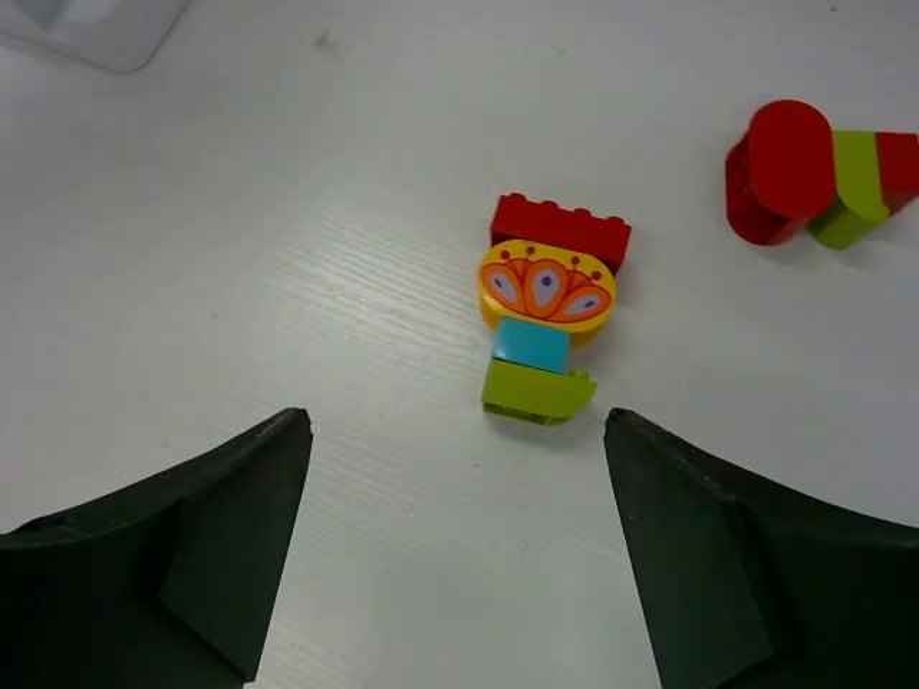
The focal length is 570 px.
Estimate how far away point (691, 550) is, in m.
0.094
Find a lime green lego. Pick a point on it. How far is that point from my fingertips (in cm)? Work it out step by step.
Where the fingertips would meet: at (454, 421), depth ~ 14.9 cm
Lime green lego: at (859, 208), depth ~ 25.0 cm
Forward = object depth - fingertip depth = 25.0 - 14.9 = 10.1 cm
Right of the fingertips ~ 18.1 cm
Down from the fingertips ~ -8.1 cm
Straight-line distance = sqrt(forward**2 + right**2 + down**2) = sqrt(10.1**2 + 18.1**2 + (-8.1)**2) = 22.3 cm
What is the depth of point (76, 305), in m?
0.304
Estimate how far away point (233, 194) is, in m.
0.314
